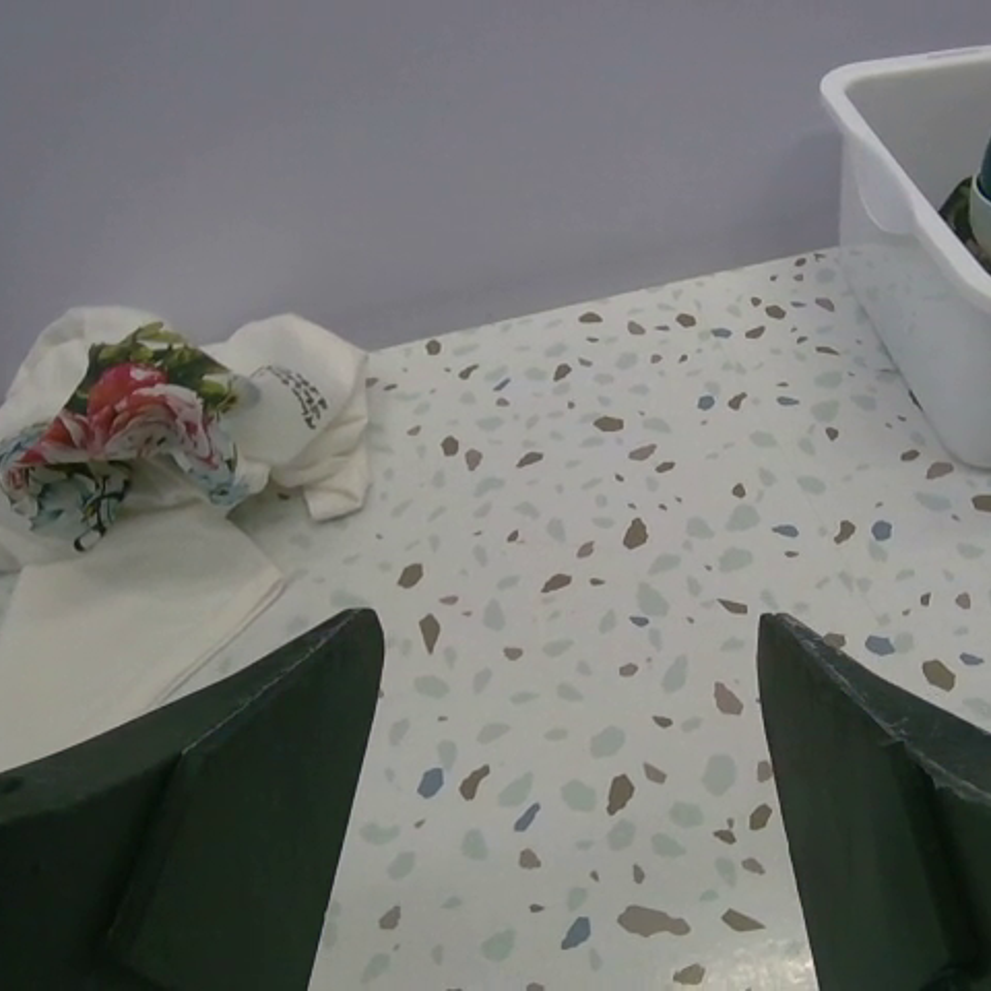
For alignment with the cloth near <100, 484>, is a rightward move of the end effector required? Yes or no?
No

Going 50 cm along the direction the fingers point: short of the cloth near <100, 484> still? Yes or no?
No

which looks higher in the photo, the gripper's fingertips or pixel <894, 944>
The gripper's fingertips

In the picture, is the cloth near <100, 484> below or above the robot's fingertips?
Above

